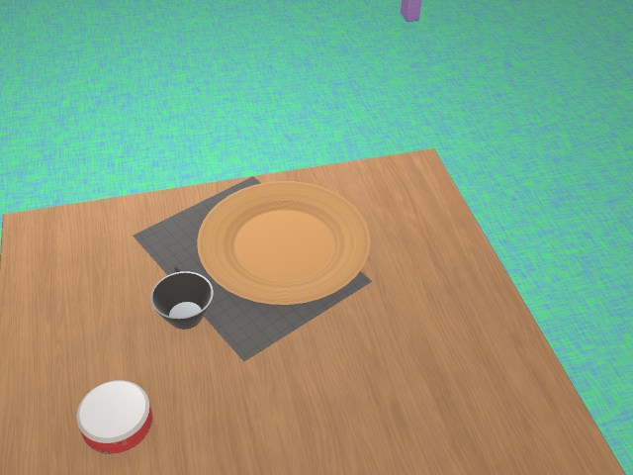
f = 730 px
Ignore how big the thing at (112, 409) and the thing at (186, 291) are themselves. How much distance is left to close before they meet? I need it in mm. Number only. 97
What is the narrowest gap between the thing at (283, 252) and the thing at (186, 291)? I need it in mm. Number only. 27
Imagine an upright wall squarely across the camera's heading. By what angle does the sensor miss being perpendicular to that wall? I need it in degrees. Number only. 45
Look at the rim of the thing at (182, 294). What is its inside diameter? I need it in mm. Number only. 78
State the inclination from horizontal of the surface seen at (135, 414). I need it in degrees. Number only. 0
